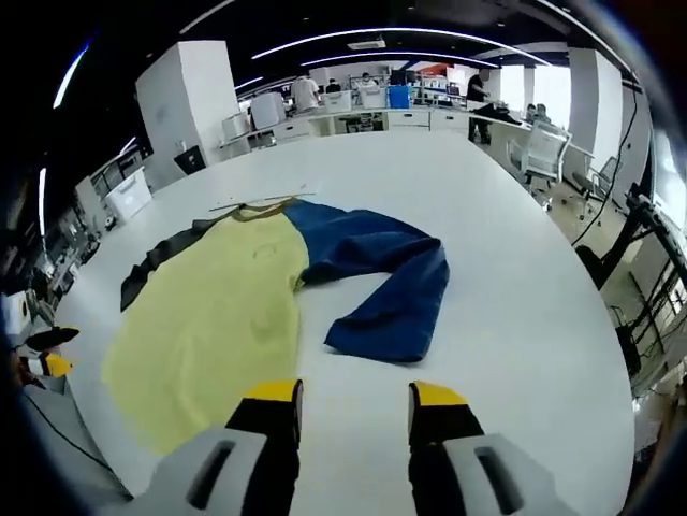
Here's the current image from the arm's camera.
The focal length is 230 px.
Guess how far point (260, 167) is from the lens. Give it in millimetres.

650 millimetres.

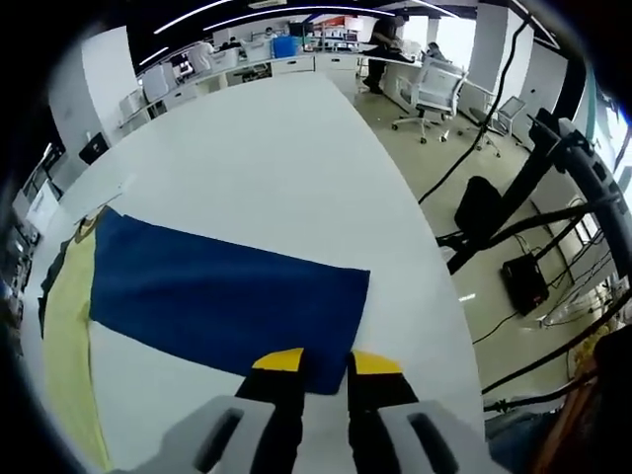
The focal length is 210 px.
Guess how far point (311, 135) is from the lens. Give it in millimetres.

258 millimetres.

